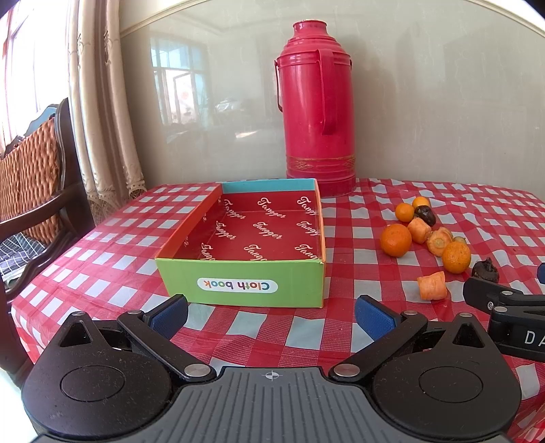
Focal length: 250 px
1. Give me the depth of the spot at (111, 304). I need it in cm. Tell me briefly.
I'd estimate 25.6 cm.
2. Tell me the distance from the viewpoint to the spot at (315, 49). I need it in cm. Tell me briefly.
It's 34.5 cm away.
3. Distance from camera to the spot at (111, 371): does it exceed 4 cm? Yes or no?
Yes
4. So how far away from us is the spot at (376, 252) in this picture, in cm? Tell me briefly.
The spot at (376, 252) sits about 30.8 cm away.
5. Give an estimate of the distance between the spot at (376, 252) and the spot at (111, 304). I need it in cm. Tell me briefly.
Roughly 33.8 cm.
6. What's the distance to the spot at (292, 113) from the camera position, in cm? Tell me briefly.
43.6 cm or so.
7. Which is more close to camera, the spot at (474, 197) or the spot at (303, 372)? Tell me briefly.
The closer one is the spot at (303, 372).
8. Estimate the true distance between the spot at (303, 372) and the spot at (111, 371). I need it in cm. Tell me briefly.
Best guess: 5.3 cm.
